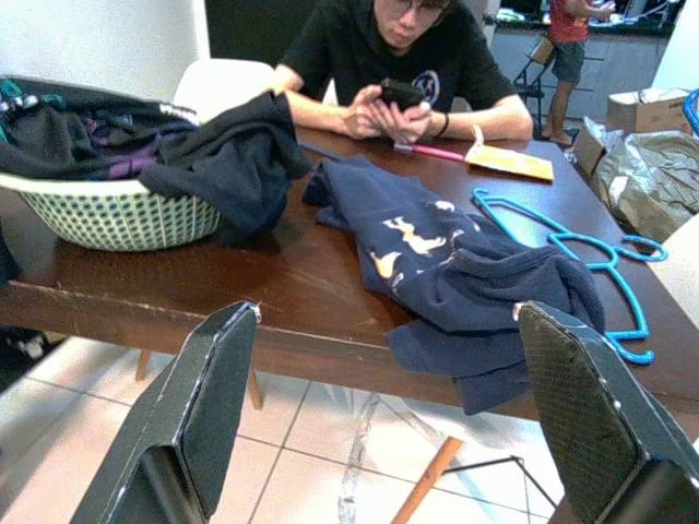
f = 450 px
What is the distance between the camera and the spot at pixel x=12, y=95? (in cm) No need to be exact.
Around 43 cm.
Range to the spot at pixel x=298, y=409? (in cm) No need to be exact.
Around 117 cm.
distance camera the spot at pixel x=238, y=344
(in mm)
Around 97 mm.
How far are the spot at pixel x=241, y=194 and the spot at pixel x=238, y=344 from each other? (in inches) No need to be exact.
Around 12 in.
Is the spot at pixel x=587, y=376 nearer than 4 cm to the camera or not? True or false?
False.
